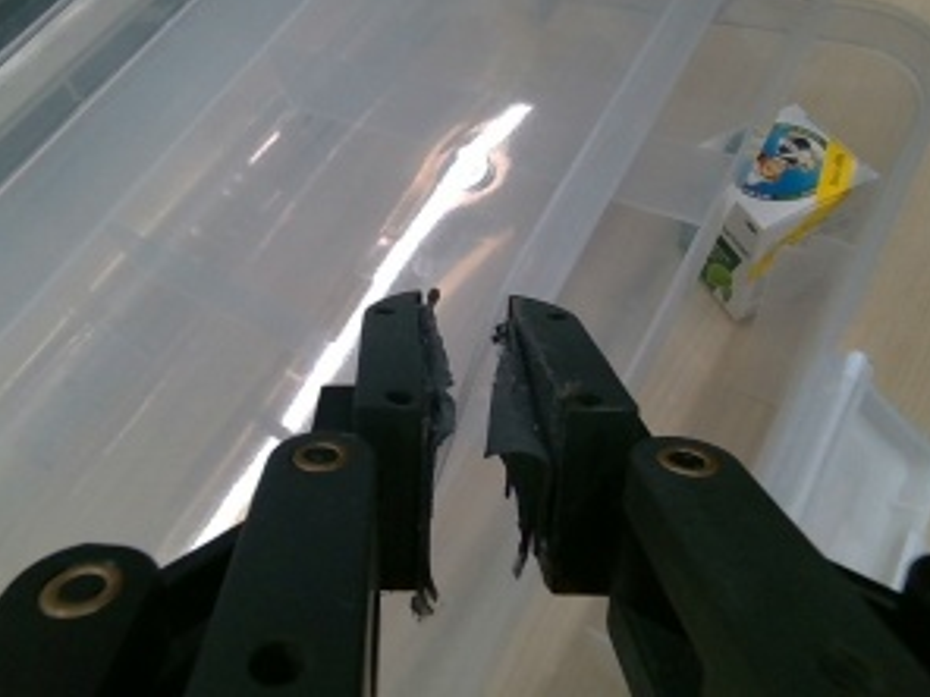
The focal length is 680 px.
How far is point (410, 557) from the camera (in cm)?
7.8
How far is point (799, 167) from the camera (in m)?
0.24
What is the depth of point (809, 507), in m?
0.16
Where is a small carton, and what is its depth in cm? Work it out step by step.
Pixel: (802, 171)
Edges: (704, 284), (834, 138)
Apparent size = √((834 − 704)² + (284 − 138)²) = 195 px
Actual size ≈ 7.5 cm
Depth = focal length × actual size ÷ apparent size = 680 × 7.5 ÷ 195 = 26.2 cm
